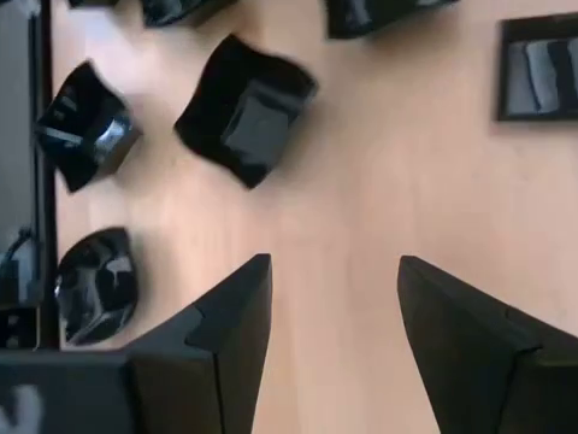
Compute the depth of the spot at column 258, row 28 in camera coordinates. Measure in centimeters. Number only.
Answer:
31.5
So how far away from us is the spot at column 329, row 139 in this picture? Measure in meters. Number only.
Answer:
0.284
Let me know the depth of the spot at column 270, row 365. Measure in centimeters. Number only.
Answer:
28.4
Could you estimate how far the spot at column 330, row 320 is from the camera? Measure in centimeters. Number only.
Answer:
27.1
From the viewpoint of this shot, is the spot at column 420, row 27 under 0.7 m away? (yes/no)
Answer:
Yes
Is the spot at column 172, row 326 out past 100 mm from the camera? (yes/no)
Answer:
No
